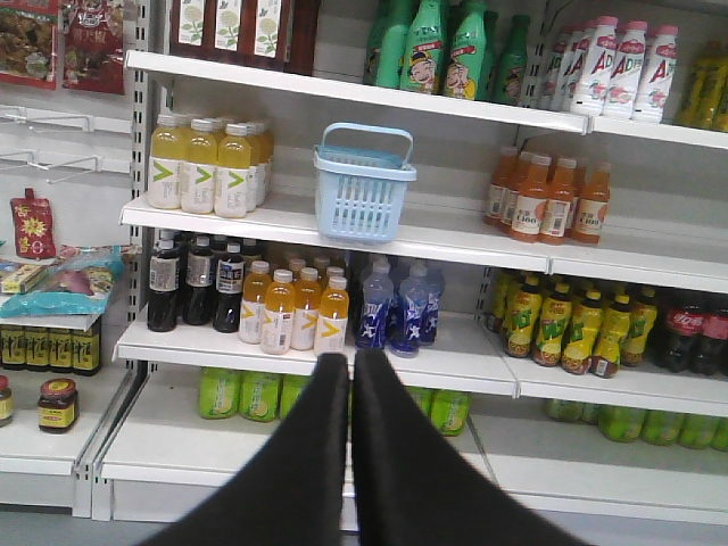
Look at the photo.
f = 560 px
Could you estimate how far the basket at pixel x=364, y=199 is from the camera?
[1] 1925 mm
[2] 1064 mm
2

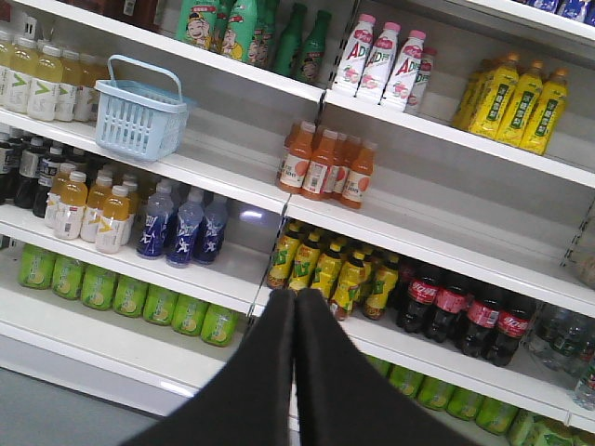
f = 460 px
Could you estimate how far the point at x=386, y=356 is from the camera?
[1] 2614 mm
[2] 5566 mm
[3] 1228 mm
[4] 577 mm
3

